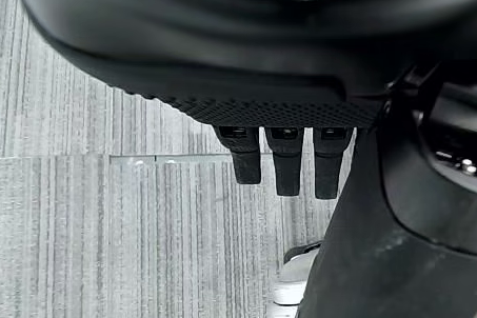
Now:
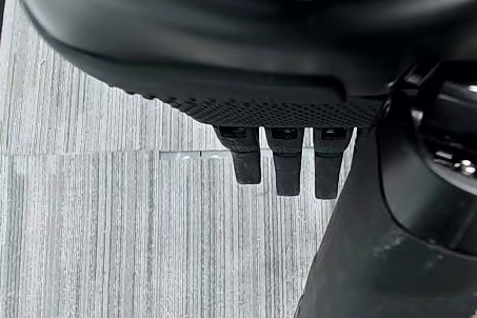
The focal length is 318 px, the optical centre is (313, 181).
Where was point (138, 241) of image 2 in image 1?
[86, 251]
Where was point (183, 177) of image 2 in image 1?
[137, 182]
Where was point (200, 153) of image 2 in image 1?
[155, 157]
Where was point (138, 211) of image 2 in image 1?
[86, 219]
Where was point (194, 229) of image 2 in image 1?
[149, 236]
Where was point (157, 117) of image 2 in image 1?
[107, 120]
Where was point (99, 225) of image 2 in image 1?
[41, 235]
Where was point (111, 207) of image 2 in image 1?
[54, 216]
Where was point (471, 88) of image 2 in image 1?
moved
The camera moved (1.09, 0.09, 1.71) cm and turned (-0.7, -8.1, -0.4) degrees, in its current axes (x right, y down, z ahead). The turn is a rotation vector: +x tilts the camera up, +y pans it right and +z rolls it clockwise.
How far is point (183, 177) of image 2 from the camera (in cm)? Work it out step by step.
Same point in image 1: (137, 182)
Lens distortion: small
With the camera's turn undone = (137, 182) rotated by (0.7, 8.1, 0.4) degrees = (192, 177)
Shift in x = 192 - 183 = 9 px, too small to triangulate
Depth by eye ~ 60.4 cm
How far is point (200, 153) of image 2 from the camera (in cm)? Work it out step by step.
Same point in image 1: (155, 157)
Lens distortion: small
With the camera's turn undone = (155, 157) rotated by (0.7, 8.1, 0.4) degrees = (208, 154)
Shift in x = 208 - 200 = 8 px, too small to triangulate
Depth by eye ~ 60.8 cm
